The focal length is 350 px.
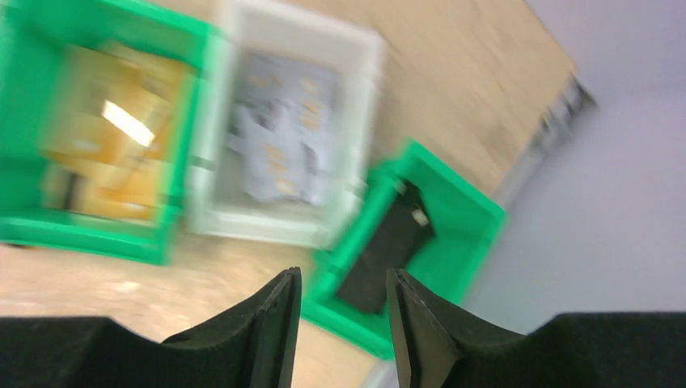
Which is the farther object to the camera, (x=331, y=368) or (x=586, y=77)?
(x=586, y=77)

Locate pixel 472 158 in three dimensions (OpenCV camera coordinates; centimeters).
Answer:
(14.0, -4.6, 40.2)

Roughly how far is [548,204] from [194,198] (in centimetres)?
39.9

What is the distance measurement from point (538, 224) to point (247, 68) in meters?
0.365

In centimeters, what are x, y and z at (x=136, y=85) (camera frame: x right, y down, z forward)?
(-17.5, -9.3, 28.6)

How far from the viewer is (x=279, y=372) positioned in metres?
0.095

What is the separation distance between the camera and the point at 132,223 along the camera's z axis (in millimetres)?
291

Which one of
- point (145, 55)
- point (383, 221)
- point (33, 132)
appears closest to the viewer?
point (33, 132)

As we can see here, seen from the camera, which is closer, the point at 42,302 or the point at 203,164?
the point at 203,164

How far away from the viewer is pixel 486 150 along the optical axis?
40.8cm

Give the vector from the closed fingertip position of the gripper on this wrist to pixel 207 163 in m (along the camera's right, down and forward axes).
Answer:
(-0.098, -0.051, 0.099)

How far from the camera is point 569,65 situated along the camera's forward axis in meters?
0.434

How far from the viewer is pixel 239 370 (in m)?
0.061

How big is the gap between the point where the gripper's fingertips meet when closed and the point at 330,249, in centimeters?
16.7

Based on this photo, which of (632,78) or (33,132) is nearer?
(33,132)

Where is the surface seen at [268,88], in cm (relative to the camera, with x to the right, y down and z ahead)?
(-7.2, -9.8, 31.2)

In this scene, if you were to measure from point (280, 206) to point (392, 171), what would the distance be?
11.2 cm

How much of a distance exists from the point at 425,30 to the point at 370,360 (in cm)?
36.0

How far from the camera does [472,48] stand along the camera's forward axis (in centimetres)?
39.5

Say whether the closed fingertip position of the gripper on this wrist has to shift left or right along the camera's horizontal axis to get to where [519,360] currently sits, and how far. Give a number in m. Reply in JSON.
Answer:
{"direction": "right", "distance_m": 0.022}

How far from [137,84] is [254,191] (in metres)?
0.129

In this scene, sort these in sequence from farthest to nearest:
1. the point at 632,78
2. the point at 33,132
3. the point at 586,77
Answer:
1. the point at 586,77
2. the point at 632,78
3. the point at 33,132

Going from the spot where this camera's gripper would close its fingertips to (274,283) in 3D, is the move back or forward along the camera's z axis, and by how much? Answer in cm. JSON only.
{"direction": "back", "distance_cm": 3.5}

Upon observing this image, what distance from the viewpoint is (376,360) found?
0.377 metres

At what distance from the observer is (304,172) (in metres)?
0.334

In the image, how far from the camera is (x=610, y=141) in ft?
1.396

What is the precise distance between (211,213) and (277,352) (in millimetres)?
207
